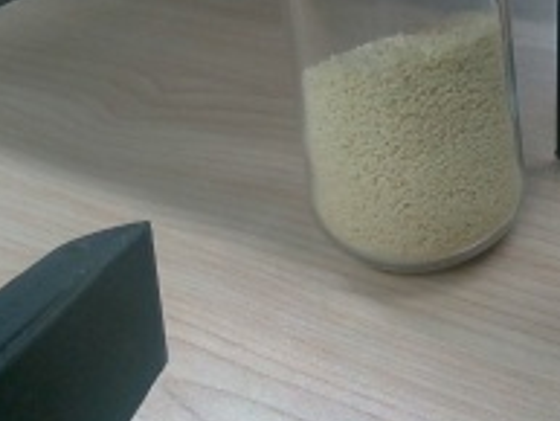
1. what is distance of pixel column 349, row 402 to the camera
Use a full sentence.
Looking through the camera, pixel column 349, row 402 is about 6.1 inches away.
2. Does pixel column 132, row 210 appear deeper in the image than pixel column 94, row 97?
no
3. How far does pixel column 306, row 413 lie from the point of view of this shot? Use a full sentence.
From the lens, pixel column 306, row 413 is about 6.2 inches away.
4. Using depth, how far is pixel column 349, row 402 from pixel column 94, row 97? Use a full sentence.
Pixel column 94, row 97 lies at a distance from pixel column 349, row 402 of about 8.4 inches.
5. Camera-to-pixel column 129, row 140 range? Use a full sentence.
The z-distance from the camera to pixel column 129, row 140 is 10.9 inches.
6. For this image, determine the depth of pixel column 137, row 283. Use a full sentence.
Measured from the camera, pixel column 137, row 283 is 3.6 inches away.
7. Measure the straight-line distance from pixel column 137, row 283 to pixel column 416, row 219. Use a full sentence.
Pixel column 137, row 283 and pixel column 416, row 219 are 3.6 inches apart.
